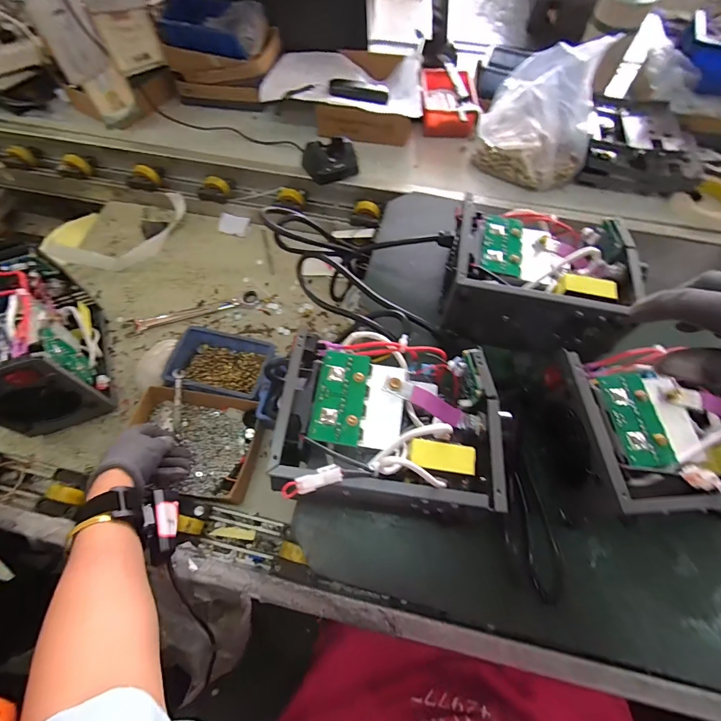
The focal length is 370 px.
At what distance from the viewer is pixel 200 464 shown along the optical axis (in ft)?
1.675

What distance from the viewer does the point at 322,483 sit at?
29.8cm

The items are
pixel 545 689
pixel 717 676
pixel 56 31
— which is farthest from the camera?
pixel 56 31

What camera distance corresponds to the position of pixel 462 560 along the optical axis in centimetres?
38.7

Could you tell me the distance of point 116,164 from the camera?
752 millimetres

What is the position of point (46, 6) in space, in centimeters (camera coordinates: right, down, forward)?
(-43.5, -49.1, 51.6)

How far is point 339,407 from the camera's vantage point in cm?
35.4

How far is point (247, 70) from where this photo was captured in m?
0.700

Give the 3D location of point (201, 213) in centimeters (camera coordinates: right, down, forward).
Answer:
(-30.7, -28.5, 71.9)

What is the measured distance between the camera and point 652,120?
64.6 cm

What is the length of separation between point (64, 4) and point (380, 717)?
99.6cm

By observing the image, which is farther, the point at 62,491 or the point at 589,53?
the point at 589,53

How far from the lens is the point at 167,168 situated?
73.9 cm

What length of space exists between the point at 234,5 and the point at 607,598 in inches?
41.71

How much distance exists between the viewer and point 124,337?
62.7 cm

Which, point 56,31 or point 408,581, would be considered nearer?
point 408,581

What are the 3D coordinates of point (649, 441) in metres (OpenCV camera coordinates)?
(0.270, 0.076, 0.347)

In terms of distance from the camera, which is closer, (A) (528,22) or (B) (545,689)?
(B) (545,689)

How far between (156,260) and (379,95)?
530mm

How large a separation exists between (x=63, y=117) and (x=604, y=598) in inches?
45.85

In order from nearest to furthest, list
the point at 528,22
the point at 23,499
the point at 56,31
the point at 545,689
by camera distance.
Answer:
the point at 545,689 < the point at 23,499 < the point at 56,31 < the point at 528,22

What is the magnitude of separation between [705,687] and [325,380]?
464 millimetres
